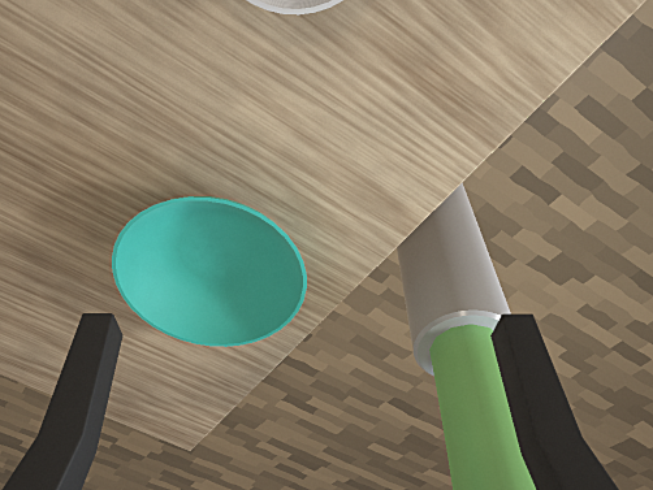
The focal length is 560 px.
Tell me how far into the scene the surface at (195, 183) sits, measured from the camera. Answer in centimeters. 42.0 centimeters
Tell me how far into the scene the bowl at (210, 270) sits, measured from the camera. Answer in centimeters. 46.6 centimeters
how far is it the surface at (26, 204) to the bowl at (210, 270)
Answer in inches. 6.0 inches
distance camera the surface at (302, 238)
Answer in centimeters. 45.1 centimeters
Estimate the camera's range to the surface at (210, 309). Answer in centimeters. 47.8 centimeters
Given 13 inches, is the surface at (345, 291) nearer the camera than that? no
